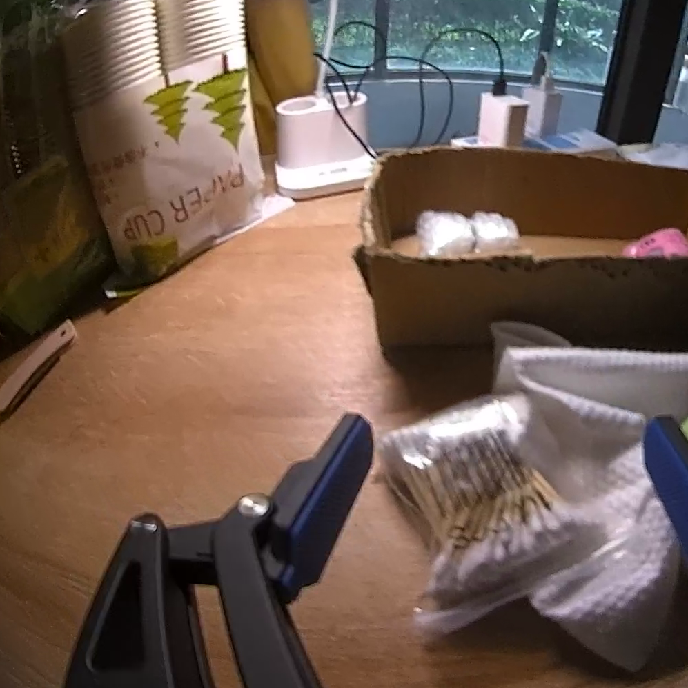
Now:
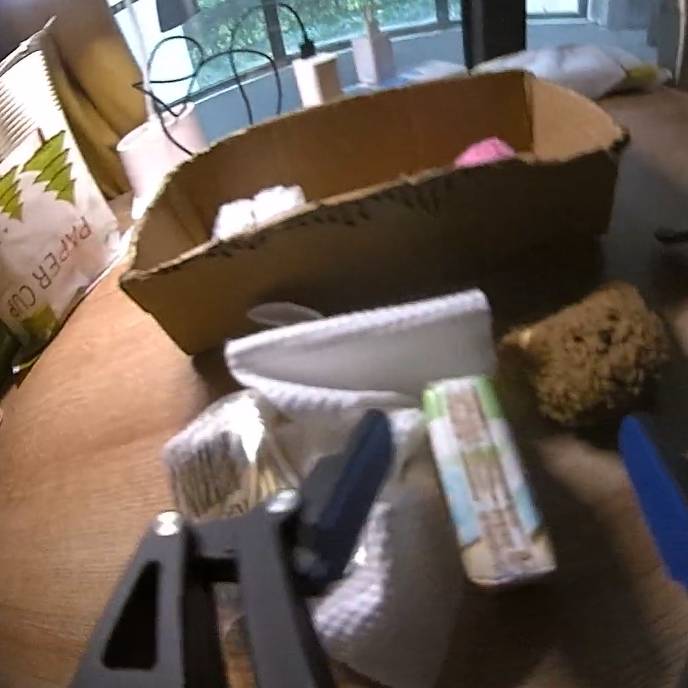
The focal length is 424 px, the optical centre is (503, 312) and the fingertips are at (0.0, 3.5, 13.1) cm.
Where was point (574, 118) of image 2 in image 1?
out of view
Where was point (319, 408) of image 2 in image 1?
[611, 422]
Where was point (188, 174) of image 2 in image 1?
[394, 169]
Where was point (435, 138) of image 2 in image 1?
[622, 212]
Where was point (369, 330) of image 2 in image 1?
[639, 366]
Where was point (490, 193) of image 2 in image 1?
out of view
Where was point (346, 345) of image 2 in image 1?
[618, 374]
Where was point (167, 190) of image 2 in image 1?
[379, 177]
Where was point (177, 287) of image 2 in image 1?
[419, 280]
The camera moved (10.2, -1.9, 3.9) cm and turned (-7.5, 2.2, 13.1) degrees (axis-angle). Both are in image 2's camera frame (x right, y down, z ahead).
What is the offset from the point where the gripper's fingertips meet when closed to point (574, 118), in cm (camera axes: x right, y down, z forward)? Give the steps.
Match in image 1: out of view, so can't triangulate
Estimated depth ≈ 23.7 cm
Right of the camera ≈ 4.3 cm
Down from the camera ≈ -11.8 cm
From the fingertips = (right, down, depth) - fingertips = (4.3, -11.8, 23.7) - (0.0, 3.5, 13.1) = (4.3, -15.3, 10.6) cm
Between the fingers? no
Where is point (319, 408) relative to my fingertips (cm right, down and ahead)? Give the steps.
Match in image 1: (611, 422)
Lens distortion: too large to triangulate
Estimated depth ≈ 12.5 cm
Right of the camera ≈ -5.9 cm
Down from the camera ≈ 3.1 cm
From the fingertips = (right, down, depth) - fingertips = (-5.9, 3.1, 12.5) - (0.0, 3.5, 13.1) = (-5.9, -0.4, -0.6) cm
Between the fingers? no
